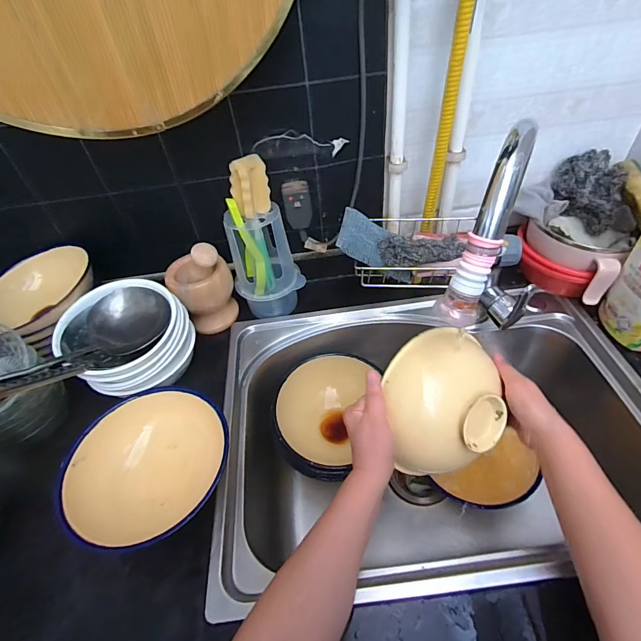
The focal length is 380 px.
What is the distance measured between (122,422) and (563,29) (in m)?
0.77

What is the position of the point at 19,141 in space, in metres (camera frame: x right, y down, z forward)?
(-0.428, -0.254, 0.544)

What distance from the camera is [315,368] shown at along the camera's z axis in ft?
2.21

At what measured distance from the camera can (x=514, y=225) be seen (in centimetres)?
68.1

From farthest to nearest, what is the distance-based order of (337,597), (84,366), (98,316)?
(98,316)
(84,366)
(337,597)

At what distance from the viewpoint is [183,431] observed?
49.7cm

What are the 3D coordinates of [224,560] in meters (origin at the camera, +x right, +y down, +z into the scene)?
(-0.106, 0.265, 0.422)

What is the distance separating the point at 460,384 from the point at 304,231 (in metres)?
0.36

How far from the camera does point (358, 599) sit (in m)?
0.39

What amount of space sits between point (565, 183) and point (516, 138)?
37.5 centimetres

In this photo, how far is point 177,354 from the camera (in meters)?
0.55

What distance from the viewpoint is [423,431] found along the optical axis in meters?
0.46

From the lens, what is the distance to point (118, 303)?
56.0 cm

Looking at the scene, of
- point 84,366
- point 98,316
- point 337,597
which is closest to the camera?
point 337,597

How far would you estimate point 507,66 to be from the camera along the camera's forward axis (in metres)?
0.53

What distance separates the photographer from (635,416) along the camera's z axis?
1.647ft

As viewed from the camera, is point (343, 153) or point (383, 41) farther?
point (343, 153)

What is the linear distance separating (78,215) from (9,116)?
288 millimetres

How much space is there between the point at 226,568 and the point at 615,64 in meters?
0.83

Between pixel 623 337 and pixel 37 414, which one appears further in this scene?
pixel 623 337

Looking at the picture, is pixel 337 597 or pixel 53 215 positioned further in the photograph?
pixel 53 215

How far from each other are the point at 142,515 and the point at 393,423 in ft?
1.03

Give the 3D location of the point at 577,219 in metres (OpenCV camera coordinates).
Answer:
(0.426, -0.167, 0.635)
